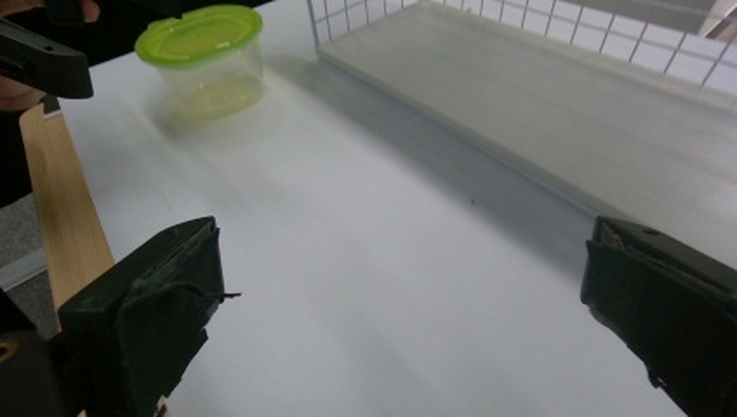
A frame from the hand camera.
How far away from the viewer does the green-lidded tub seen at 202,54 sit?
11.4 inches

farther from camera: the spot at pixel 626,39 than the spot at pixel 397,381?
yes

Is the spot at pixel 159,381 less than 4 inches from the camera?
yes

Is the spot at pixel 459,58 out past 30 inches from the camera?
no

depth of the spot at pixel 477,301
7.9 inches

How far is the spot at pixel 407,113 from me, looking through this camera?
12.3 inches

